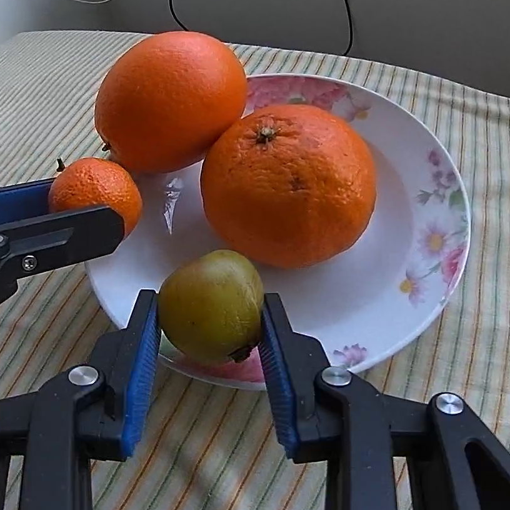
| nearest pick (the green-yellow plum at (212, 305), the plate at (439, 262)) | the green-yellow plum |
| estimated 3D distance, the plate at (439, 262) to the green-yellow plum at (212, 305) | 95mm |
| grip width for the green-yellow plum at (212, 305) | 30mm |
